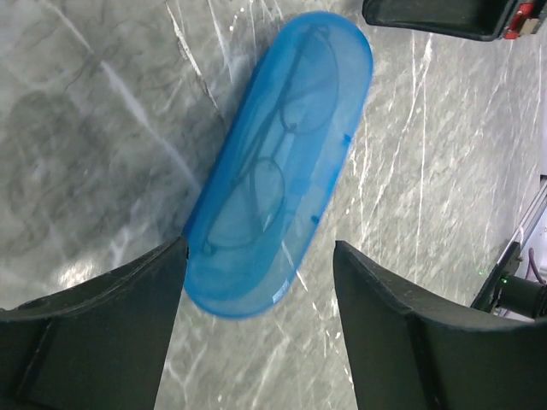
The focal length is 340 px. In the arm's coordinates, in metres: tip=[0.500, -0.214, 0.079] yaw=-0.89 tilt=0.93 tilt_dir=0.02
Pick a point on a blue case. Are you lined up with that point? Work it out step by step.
Blue case: pixel (249, 230)
Spot straight below the gripper: (203, 224)
Offset right in the picture ~ 0.025 m
Offset up in the picture ~ -0.005 m
Picture right, in the arm's axes = (cos(yaw), sin(yaw)) = (cos(-0.89), sin(-0.89)) = (0.629, -0.777)
Picture up, in the arm's axes = (-sin(yaw), cos(yaw)) = (0.777, 0.629)
Move = offset right * picture right + offset up * picture up = 0.025 * (0.629, -0.777) + (-0.005) * (0.777, 0.629) = (0.012, -0.023) m
New position = tip + move = (0.500, -0.214) + (0.012, -0.023) = (0.512, -0.237) m
Length of the move = sqrt(0.012**2 + (-0.023)**2) = 0.026 m
Lined up (within 0.02 m)? 0.026 >= 0.02, so no
